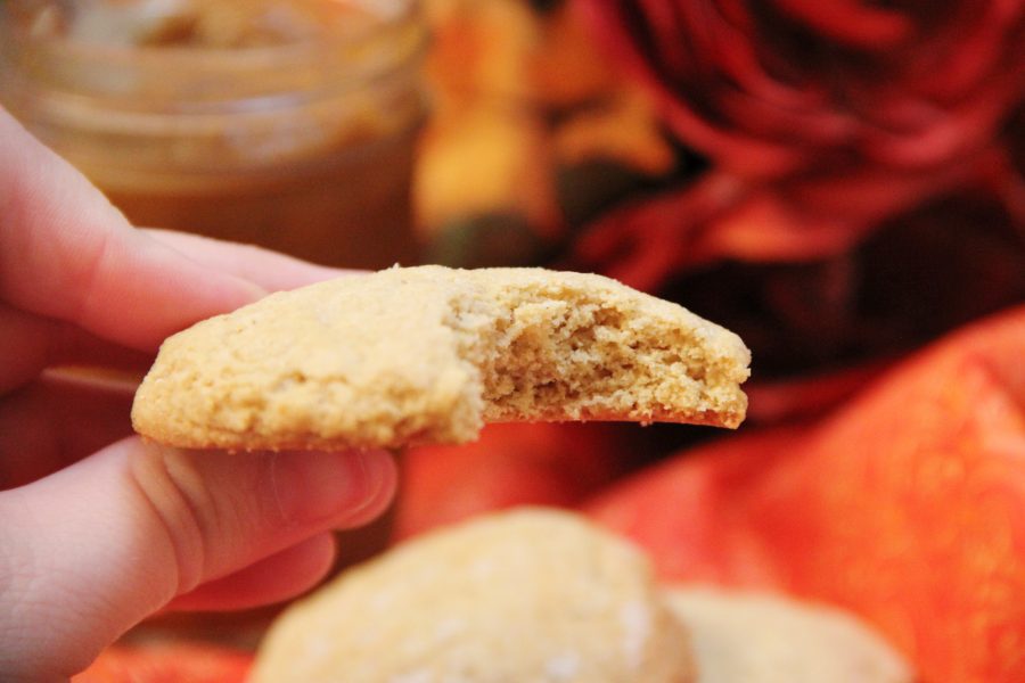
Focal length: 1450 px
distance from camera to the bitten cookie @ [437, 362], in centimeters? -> 14.0 centimeters
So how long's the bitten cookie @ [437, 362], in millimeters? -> 63 millimeters
